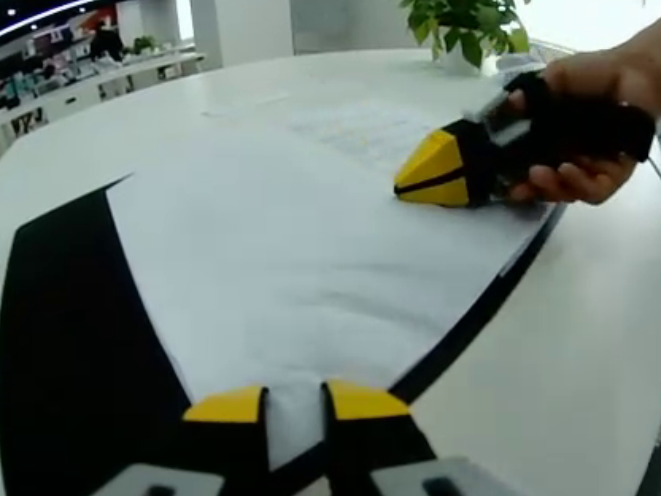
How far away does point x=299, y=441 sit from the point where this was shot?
~10.7 cm
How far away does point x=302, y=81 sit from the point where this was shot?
~61.5 cm
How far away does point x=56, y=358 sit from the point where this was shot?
~12.5 cm
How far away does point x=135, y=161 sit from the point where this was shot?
~32.6 cm
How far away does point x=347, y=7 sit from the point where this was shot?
~261.1 cm
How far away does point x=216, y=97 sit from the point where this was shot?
~55.2 cm
